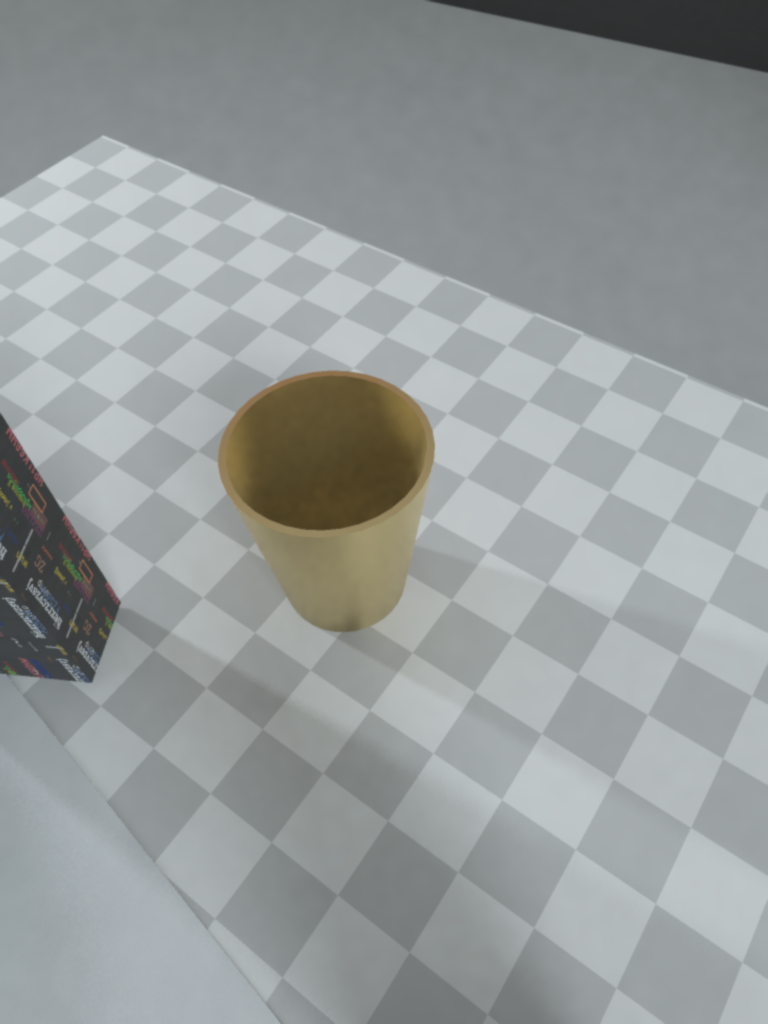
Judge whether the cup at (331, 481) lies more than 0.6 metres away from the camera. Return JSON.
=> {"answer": false}
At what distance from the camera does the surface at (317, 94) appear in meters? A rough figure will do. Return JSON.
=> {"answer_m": 2.31}
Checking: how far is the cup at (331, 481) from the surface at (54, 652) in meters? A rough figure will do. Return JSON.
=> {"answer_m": 0.14}
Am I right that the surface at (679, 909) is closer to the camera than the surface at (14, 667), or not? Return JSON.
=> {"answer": true}
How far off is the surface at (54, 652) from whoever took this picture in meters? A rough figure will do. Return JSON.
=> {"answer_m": 0.32}
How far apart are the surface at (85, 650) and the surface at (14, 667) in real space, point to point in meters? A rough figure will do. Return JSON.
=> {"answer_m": 0.03}
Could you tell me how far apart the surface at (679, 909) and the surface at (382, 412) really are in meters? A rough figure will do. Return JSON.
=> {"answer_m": 0.22}
